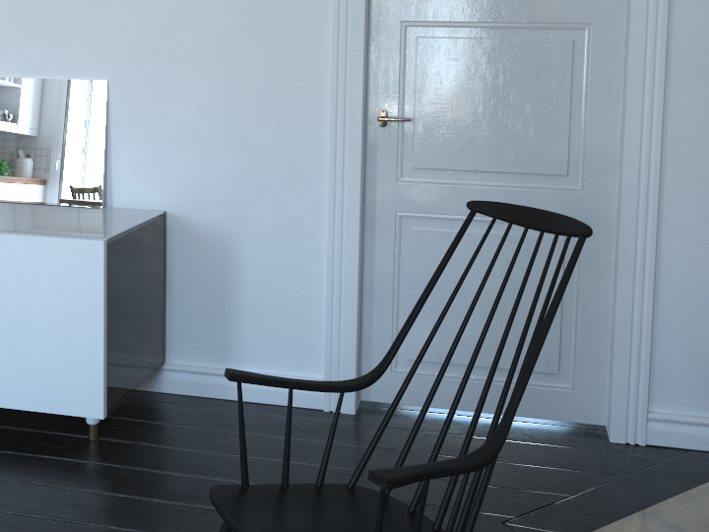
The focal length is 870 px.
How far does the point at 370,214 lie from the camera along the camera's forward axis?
333cm

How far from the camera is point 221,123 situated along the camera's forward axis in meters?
3.29

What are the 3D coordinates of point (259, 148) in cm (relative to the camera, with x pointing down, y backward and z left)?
(-45, -328, 36)

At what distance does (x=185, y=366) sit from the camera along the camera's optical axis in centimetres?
352

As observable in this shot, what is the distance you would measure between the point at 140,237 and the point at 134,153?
6.49m

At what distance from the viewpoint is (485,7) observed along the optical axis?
3.07m

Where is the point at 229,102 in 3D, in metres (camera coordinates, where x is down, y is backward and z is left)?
(-0.62, -3.26, 0.48)

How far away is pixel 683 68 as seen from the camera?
2.97 m

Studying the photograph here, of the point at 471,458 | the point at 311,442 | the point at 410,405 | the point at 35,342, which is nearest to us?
the point at 471,458

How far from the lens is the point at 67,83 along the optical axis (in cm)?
334

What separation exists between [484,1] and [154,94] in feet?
4.32

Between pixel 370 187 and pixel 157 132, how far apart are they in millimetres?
865

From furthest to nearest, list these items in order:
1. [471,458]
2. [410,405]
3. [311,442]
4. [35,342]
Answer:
[410,405] → [311,442] → [35,342] → [471,458]

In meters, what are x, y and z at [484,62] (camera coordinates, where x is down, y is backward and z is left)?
(-0.74, -3.12, -0.48)

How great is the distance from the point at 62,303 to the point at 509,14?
6.12ft

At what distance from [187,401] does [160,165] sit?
928 millimetres

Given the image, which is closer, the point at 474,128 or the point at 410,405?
the point at 474,128

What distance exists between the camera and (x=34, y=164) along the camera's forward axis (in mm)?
3413

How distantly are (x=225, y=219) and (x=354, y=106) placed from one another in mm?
680

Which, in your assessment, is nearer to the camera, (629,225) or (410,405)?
(629,225)

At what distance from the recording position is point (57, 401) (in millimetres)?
3032

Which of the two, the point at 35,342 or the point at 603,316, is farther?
the point at 603,316

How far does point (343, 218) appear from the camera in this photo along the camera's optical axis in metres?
3.27
